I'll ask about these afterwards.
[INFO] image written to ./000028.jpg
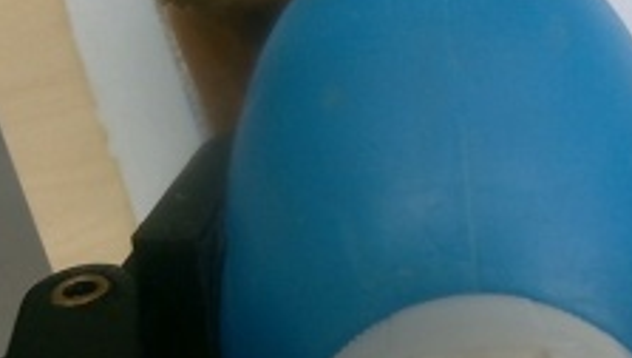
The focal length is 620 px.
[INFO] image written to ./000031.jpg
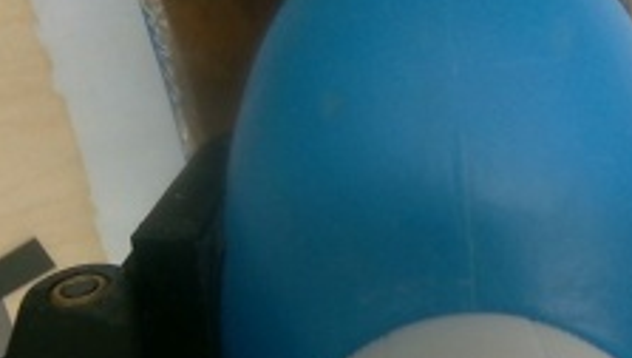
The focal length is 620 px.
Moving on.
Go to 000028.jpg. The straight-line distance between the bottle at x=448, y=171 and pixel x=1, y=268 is 1.321 m.
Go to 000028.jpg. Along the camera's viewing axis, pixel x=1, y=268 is 1.230 m out.
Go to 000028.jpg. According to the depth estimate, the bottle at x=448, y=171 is 0.068 m from the camera.
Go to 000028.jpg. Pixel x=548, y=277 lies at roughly 0.064 m from the camera.
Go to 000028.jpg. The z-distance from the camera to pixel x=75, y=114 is 0.457 m.
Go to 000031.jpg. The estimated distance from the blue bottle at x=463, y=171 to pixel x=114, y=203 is 0.296 m.
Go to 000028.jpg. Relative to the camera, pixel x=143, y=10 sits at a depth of 0.424 m.
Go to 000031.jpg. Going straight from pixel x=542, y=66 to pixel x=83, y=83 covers 0.288 m.
